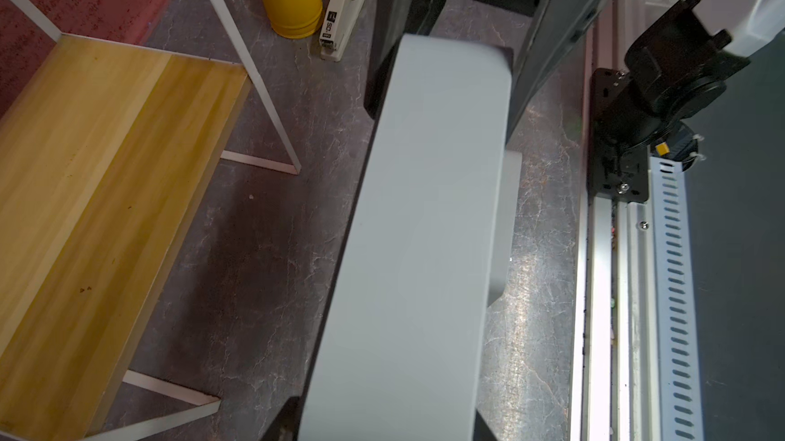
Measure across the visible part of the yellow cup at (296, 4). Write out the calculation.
True size ~ 8.9 cm
Edges: (263, 4), (322, 4)
Apparent size = 322 - 263 = 59 px
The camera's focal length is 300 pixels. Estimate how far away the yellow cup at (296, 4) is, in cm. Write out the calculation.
Distance from the camera = focal length * true size / apparent size = 300 * 8.9 / 59 = 45.3 cm
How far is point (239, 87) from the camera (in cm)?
26.7
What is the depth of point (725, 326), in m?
0.34
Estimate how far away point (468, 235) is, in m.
0.09
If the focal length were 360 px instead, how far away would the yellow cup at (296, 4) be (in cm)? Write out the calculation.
Distance from the camera = focal length * true size / apparent size = 360 * 8.9 / 59 = 54.3 cm
